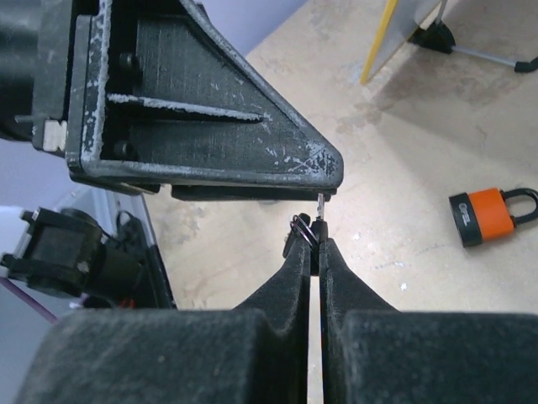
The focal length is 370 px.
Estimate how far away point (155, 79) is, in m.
0.128
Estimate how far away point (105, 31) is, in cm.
11.3
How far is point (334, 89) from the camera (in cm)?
48.2
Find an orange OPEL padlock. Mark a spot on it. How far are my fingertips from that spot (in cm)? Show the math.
Where the fingertips would meet: pixel (315, 245), depth ≈ 15.0 cm
Orange OPEL padlock: pixel (484, 220), depth ≈ 30.1 cm
Forward = object depth - fingertip depth = 30.1 - 15.0 = 15.1 cm
Right of the fingertips ≈ 13.8 cm
Down from the fingertips ≈ -0.5 cm
Total distance = √(forward² + right² + down²) = √(15.1² + 13.8² + (-0.5)²) = 20.5 cm
